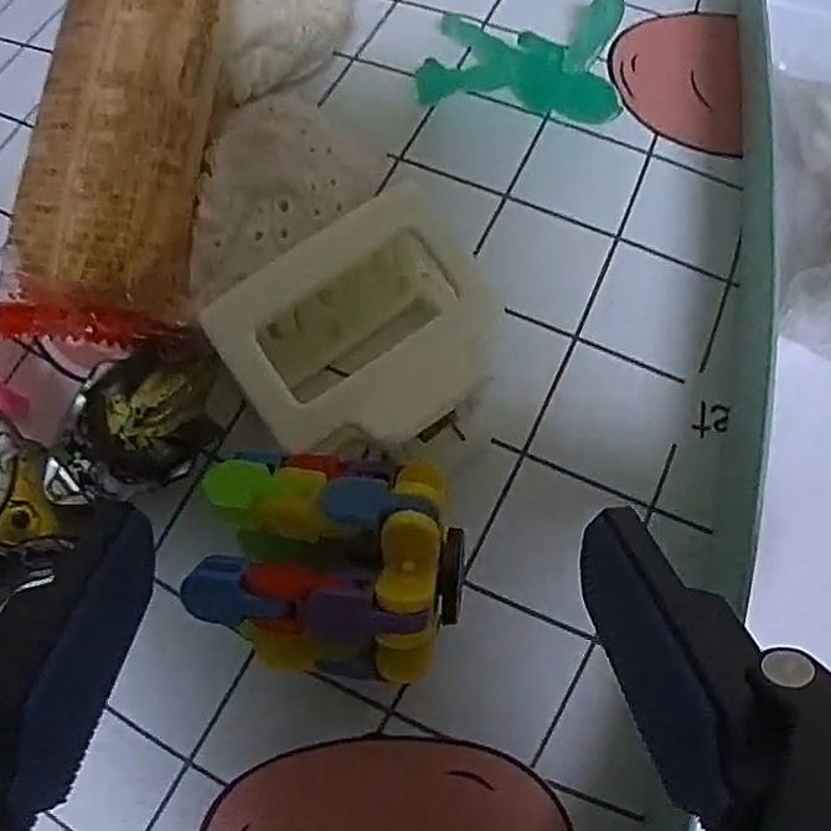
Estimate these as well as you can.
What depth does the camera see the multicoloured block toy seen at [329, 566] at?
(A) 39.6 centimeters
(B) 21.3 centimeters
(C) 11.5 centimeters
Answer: C
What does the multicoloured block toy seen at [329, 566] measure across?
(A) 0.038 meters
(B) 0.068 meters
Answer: A
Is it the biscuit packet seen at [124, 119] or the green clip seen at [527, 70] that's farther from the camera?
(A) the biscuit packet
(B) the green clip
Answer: B
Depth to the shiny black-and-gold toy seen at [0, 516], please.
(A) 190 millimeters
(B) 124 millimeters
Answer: B
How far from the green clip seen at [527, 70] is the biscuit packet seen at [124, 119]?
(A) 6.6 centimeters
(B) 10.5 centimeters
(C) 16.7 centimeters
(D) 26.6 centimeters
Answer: B
